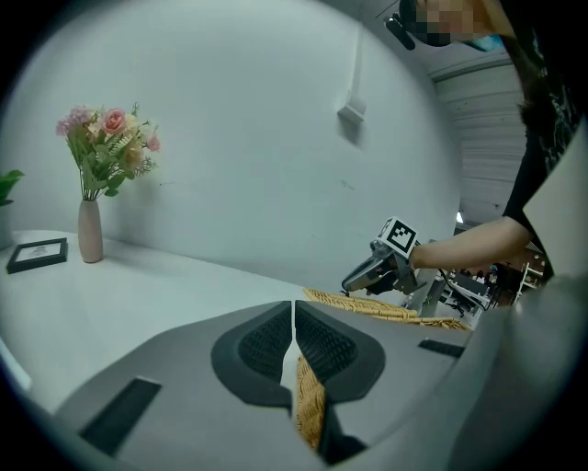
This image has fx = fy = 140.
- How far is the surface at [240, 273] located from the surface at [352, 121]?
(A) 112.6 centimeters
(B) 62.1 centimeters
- (B) 62.1 centimeters
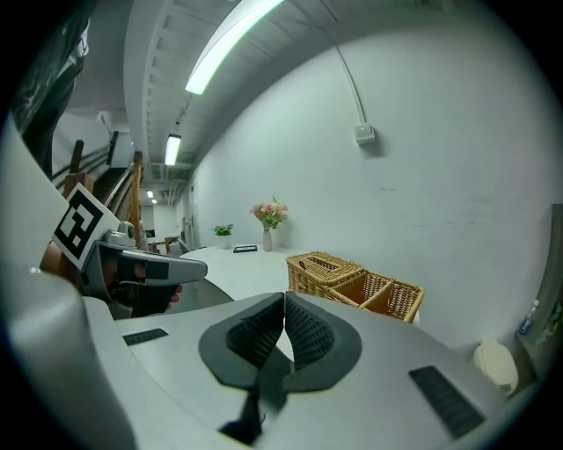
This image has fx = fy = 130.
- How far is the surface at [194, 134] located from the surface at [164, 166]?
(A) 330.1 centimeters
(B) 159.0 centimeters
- (B) 159.0 centimeters
